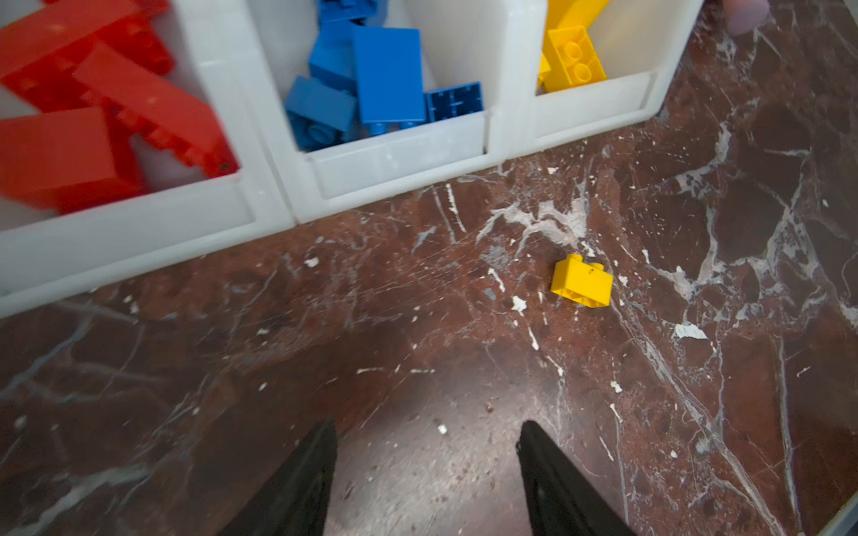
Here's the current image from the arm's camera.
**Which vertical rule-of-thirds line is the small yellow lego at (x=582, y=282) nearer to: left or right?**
right

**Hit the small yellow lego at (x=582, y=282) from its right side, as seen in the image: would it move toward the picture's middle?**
yes

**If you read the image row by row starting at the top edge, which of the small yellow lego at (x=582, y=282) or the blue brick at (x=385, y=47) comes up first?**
the blue brick

